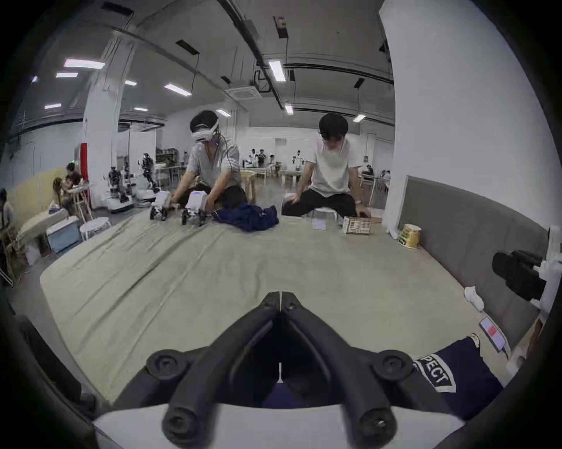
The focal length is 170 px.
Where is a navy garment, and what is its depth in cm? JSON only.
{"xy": [248, 217], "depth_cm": 82.3}
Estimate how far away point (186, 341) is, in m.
0.259
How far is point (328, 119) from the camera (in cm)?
97.5
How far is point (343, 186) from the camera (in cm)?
131.5
